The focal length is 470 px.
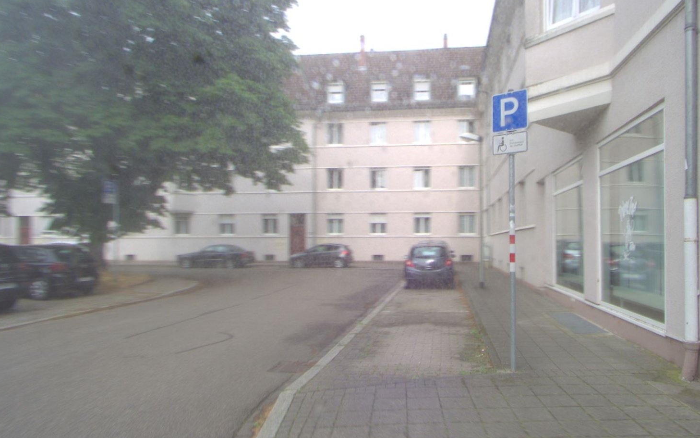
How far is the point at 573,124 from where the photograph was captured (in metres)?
8.25

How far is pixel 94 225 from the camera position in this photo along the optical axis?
18.1m

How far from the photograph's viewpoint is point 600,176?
767 cm

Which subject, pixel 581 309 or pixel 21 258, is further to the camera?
pixel 21 258

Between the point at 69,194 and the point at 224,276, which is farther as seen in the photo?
the point at 224,276

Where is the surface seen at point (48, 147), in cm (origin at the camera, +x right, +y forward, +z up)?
(-1096, 1830, 247)

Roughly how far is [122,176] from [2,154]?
361 centimetres

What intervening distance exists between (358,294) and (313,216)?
19520 millimetres

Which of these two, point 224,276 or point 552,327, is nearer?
point 552,327

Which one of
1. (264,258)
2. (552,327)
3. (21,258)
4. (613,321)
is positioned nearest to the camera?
(613,321)

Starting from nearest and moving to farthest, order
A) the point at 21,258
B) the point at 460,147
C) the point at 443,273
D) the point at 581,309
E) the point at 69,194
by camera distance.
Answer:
the point at 581,309
the point at 21,258
the point at 443,273
the point at 69,194
the point at 460,147

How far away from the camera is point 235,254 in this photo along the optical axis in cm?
2999

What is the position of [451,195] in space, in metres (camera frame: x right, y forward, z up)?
(6.88, 31.51, 1.49)

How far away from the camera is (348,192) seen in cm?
3293

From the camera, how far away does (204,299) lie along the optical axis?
13.5 metres

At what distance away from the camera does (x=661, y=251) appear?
20.3 ft

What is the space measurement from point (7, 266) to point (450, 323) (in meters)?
9.75

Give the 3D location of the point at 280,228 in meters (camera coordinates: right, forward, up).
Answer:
(-4.84, 33.73, -0.62)

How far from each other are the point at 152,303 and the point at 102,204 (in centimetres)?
718

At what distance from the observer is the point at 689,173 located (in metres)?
4.76

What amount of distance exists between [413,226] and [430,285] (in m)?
15.4

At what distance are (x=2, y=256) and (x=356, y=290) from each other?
906cm

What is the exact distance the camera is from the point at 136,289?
51.5 feet
